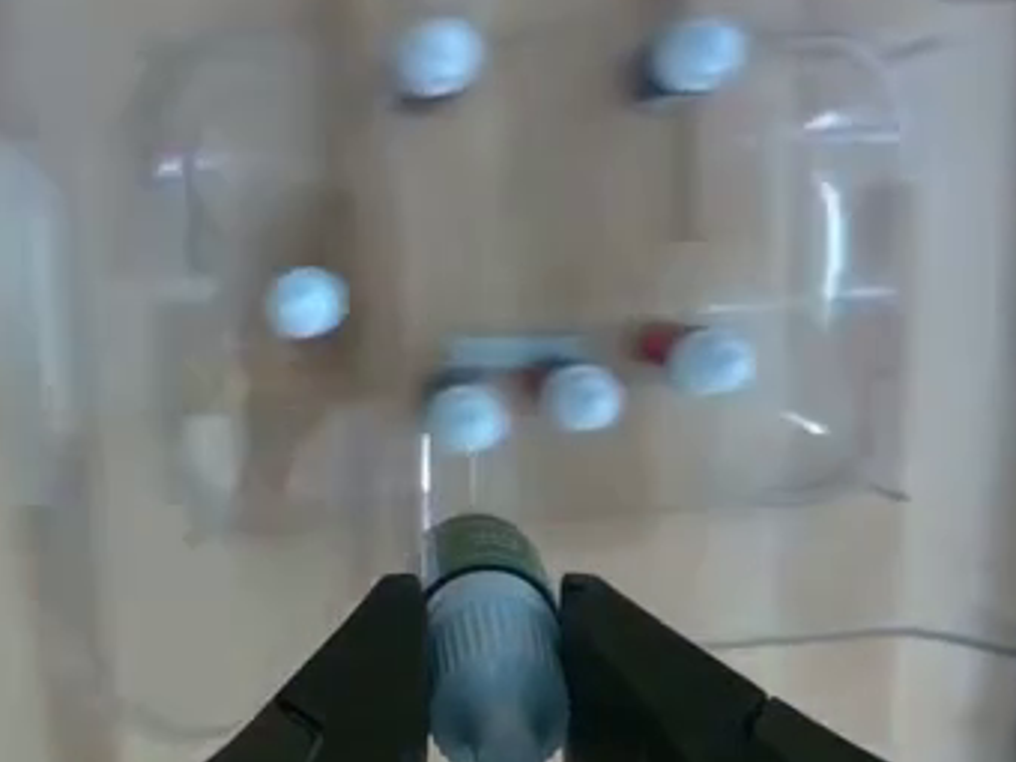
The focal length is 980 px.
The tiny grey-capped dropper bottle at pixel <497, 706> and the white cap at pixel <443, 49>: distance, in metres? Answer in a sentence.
The vector from the tiny grey-capped dropper bottle at pixel <497, 706> to the white cap at pixel <443, 49> has a length of 0.192 m.
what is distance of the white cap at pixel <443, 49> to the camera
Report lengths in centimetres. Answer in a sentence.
The distance from the camera to the white cap at pixel <443, 49> is 23.9 cm.
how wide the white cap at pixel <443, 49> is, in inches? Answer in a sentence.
Measured across, the white cap at pixel <443, 49> comes to 0.9 in.
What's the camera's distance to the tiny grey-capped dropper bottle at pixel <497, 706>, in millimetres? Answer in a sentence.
The distance between the lens and the tiny grey-capped dropper bottle at pixel <497, 706> is 93 mm.
